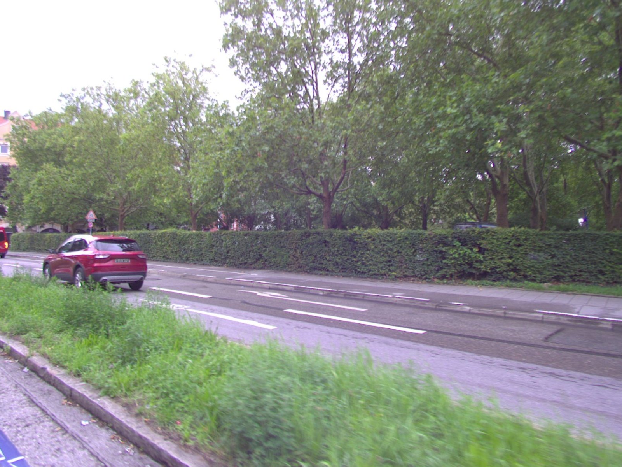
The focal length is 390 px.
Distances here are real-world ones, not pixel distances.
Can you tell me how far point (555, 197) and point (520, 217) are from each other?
8.09m

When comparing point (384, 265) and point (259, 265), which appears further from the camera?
point (259, 265)

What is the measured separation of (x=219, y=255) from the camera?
66.8ft

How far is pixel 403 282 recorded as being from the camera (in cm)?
1396

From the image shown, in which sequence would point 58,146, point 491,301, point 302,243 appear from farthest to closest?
1. point 58,146
2. point 302,243
3. point 491,301

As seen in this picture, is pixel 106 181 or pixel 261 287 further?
pixel 106 181

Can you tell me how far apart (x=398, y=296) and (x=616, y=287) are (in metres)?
6.48

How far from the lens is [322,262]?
1607cm

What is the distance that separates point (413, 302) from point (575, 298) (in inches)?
164

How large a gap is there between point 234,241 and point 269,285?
636 centimetres

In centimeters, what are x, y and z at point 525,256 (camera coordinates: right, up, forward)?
(658, -69, 1227)

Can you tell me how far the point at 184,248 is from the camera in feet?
73.1

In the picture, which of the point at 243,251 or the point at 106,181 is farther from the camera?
the point at 106,181

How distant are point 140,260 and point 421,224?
4420cm

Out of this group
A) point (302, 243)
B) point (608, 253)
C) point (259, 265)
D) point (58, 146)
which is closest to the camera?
point (608, 253)

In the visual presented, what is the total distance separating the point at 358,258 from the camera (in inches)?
593

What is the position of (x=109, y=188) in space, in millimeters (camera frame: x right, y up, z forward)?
(-18534, 3970, 34710)

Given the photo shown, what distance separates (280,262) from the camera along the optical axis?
17.5 m

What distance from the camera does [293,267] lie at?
17.0 metres

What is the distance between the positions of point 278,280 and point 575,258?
9488 mm

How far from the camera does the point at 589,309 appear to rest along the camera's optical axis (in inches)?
348

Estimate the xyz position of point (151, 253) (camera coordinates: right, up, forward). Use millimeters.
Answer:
(-4542, -565, 10807)

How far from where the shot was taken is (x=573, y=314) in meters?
8.28
